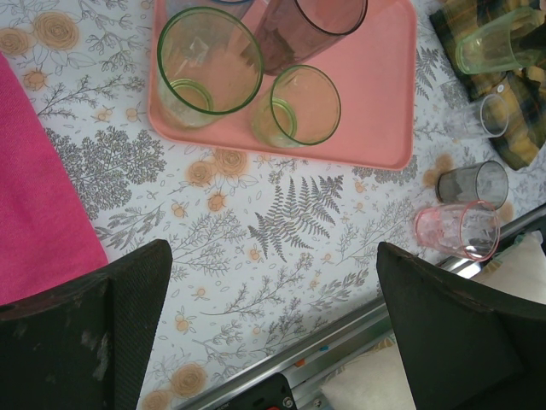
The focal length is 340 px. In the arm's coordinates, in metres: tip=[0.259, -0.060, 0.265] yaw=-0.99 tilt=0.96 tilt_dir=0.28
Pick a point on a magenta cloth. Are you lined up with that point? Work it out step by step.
Magenta cloth: pixel (39, 205)
Where the gripper would land if it went straight down: (189, 228)
Error right in the picture ≈ -0.144 m
Error up in the picture ≈ 0.025 m
Picture right, in the arm's axes = (cos(yaw), sin(yaw)) = (cos(-0.99), sin(-0.99)) = (0.549, -0.836)
Picture up, in the arm's axes = (-sin(yaw), cos(yaw)) = (0.836, 0.549)
Move = error right × picture right + error up × picture up = -0.144 × (0.549, -0.836) + 0.025 × (0.836, 0.549) = (-0.058, 0.134) m
Target = tip + move = (0.259, -0.060) + (-0.058, 0.134) = (0.201, 0.074) m
Length of the move = √((-0.058)² + 0.134²) = 0.146 m
Lined up (within 0.02 m)? 0.146 ≥ 0.02, so no
